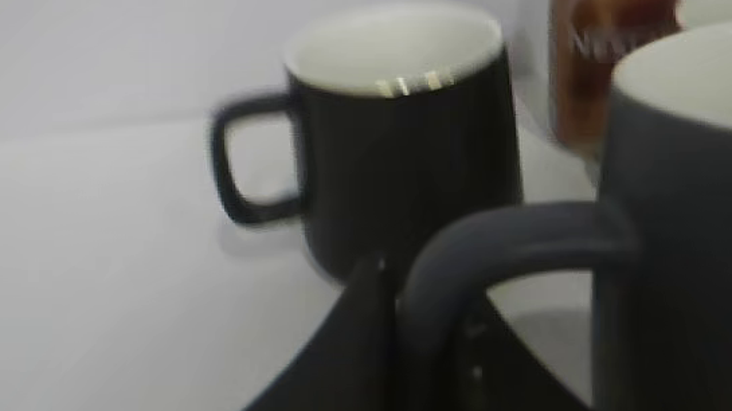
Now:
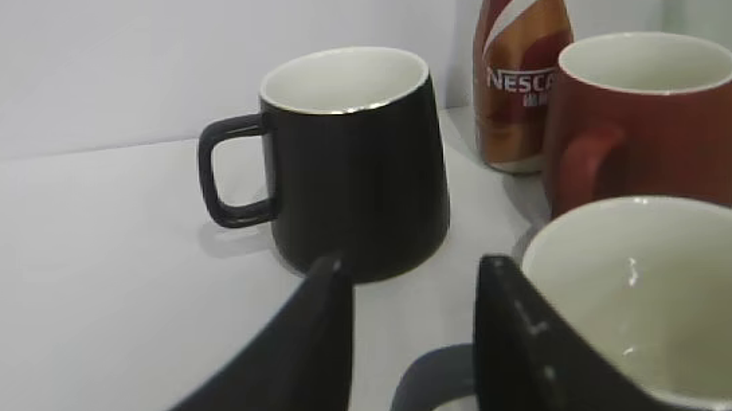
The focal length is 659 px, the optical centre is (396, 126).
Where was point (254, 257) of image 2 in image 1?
[281, 259]
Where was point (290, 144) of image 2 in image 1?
[326, 130]
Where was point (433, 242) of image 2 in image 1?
hidden
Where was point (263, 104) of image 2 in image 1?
[292, 79]
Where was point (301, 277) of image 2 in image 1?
[339, 290]
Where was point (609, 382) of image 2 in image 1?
on the gripper
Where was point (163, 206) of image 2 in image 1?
[179, 193]
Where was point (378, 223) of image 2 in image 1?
[436, 229]
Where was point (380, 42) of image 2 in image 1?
out of view
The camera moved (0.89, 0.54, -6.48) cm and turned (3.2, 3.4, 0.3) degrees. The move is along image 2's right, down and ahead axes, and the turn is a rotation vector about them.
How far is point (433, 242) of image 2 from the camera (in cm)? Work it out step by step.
In image 1: hidden, so can't triangulate
Depth by eye ≈ 31.5 cm
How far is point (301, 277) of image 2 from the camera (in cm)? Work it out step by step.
In image 1: (339, 290)
Lens distortion: small
With the camera's turn undone = (339, 290) rotated by (-3.2, -3.4, -0.3) degrees = (299, 331)
Shift in y = 331 - 277 = 54 px
Pixels from centre = 331 - 126 = 205 px
Depth = (focal length · move down - pixels from centre · move ahead) / shift = (659 · 0.54 - 205 · (-6.48)) / 54 = (355.86 - (-1328.4)) / 54 = 1684.26 / 54 = 31.2 cm
